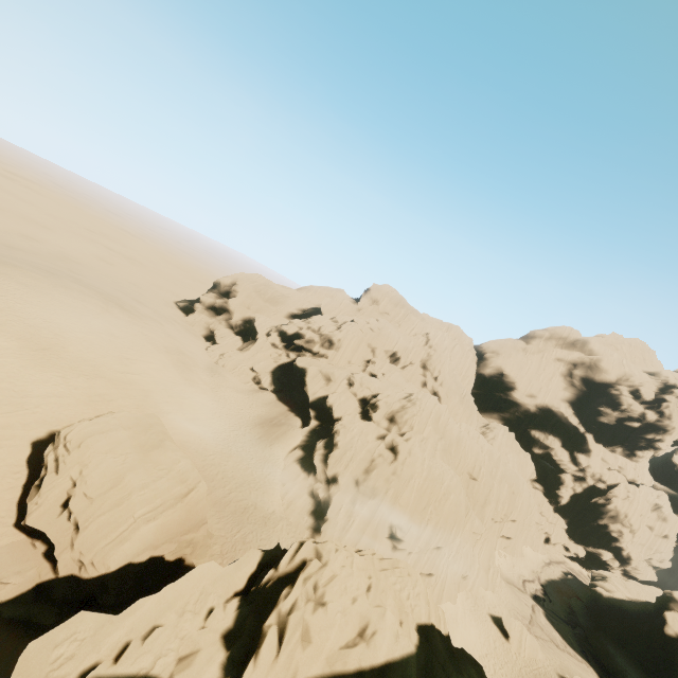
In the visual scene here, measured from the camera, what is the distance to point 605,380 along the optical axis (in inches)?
2734

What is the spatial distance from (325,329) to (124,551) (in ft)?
147

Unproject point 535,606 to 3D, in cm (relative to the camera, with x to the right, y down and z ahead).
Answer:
(2409, 3280, 4156)

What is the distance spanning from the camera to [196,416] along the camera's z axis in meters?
35.9

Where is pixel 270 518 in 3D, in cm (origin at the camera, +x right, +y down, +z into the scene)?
(-574, 1510, 2850)

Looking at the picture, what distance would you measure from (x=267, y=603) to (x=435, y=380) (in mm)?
52121

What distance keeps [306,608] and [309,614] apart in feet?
0.78

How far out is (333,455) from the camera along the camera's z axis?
115 feet

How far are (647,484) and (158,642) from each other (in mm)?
79811

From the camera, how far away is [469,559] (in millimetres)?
38594

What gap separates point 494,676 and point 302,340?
151ft

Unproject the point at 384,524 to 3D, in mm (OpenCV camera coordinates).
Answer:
(4028, 16633, 30328)

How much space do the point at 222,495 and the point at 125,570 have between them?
39.3ft

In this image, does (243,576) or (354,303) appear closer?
(243,576)

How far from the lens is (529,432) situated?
69.2 meters

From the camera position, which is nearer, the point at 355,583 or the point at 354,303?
the point at 355,583

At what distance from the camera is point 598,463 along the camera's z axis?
6175 cm

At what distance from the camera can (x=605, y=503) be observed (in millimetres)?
58094

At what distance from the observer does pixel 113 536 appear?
17.1 meters

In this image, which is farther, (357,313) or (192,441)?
(357,313)

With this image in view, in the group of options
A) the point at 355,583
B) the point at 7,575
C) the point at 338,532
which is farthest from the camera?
the point at 338,532

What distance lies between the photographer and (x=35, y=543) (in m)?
16.7

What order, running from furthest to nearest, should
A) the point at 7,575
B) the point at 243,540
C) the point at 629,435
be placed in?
1. the point at 629,435
2. the point at 243,540
3. the point at 7,575
